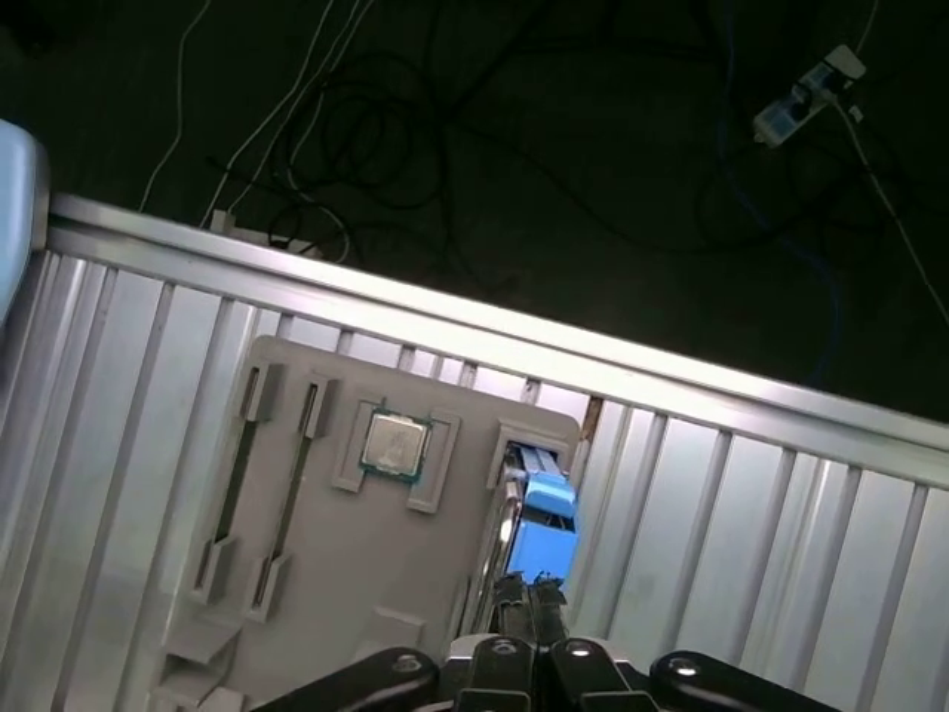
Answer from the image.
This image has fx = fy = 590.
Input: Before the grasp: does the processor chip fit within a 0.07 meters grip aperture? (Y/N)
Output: Y
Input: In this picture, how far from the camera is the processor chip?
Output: The camera is 0.343 meters from the processor chip.
